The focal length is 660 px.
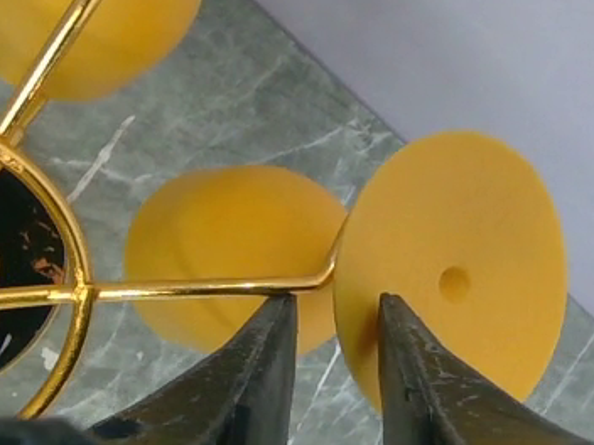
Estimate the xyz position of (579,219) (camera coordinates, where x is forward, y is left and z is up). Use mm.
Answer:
(498, -219, 2)

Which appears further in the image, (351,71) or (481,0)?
(351,71)

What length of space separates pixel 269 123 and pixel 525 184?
0.321 m

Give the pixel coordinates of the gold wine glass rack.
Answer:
(58, 295)

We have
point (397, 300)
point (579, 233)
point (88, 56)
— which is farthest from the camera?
point (579, 233)

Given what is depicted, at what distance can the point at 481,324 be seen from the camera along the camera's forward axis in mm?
162

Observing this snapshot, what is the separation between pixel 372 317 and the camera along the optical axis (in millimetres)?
151

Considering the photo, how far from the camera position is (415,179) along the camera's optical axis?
6.13 inches

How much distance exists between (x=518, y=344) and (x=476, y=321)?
0.047ft

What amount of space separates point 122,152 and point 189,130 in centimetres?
4.7

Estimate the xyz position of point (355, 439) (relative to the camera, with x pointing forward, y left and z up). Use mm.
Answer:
(509, -46, -168)

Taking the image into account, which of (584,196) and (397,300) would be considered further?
(584,196)

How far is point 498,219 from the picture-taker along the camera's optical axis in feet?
0.536

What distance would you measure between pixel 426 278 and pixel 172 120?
31.4 centimetres

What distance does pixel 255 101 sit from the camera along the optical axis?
1.531ft

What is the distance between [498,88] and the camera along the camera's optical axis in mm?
407

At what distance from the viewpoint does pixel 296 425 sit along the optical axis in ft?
1.587

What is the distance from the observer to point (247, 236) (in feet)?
0.758
